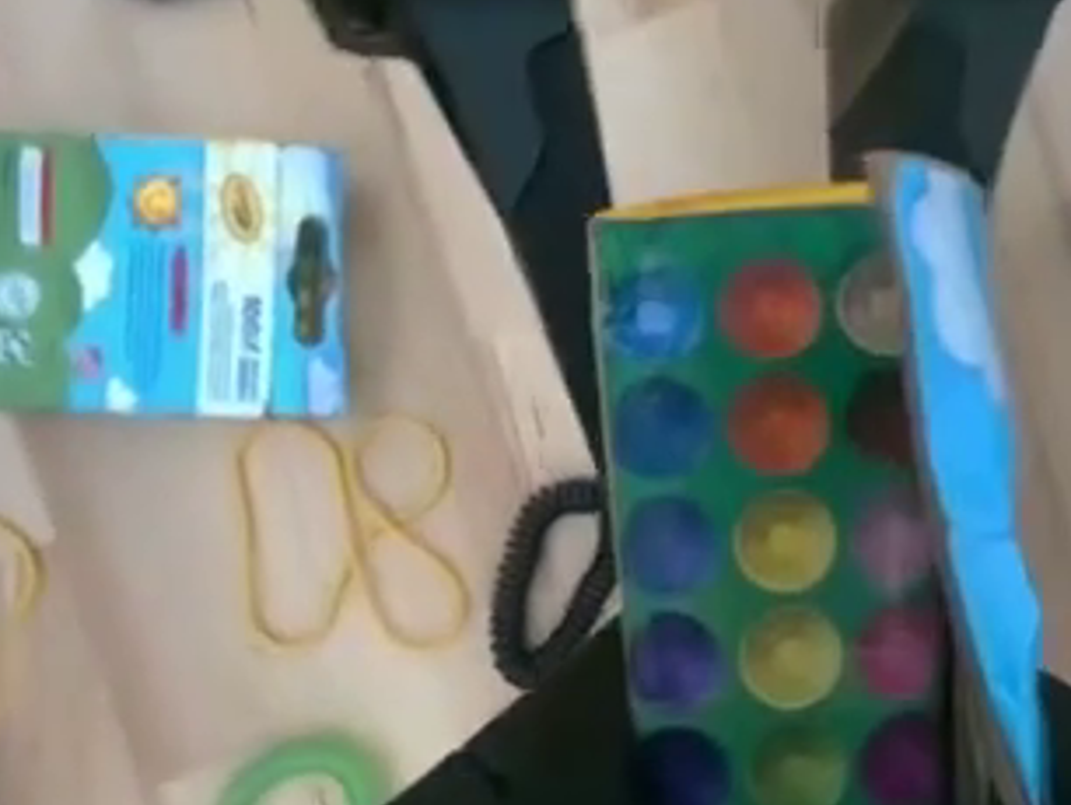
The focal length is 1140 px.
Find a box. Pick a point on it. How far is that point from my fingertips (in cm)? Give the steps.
Where the fingertips would meet: pixel (807, 654), depth ≈ 10.9 cm
Box: pixel (134, 267), depth ≈ 29.6 cm
Ahead = object depth − fingertip depth = 29.6 − 10.9 = 18.7 cm
Right of the fingertips ≈ -15.8 cm
Down from the fingertips ≈ -6.9 cm
Straight-line distance = √(ahead² + right² + down²) = √(18.7² + (-15.8)² + (-6.9)²) = 25.4 cm
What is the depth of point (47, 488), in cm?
33.0
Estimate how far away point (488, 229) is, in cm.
31.4
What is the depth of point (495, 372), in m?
0.316
